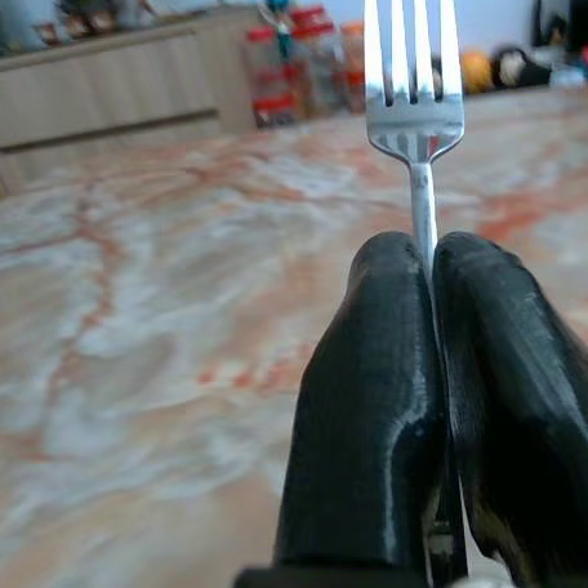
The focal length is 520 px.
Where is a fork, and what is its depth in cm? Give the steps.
Location: (415, 129)
Endpoints: (368, 127), (463, 123)
Size in pixels = √((463 - 368)² + (127 - 123)²) = 95 px
Actual size ≈ 2.2 cm
Depth = focal length · actual size / size in pixels = 520 · 2.2 / 95 = 12.0 cm
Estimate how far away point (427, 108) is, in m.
0.120
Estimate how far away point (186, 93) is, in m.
1.104
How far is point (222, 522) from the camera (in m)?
0.218
